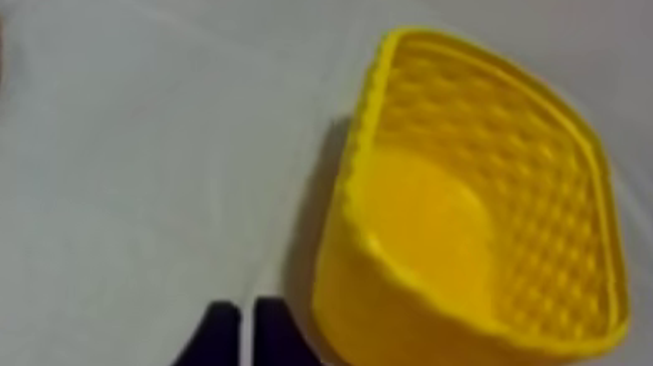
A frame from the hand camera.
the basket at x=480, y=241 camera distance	18.3 inches
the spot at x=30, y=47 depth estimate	15.9 inches
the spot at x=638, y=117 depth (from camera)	26.5 inches
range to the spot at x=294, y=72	19.4 inches
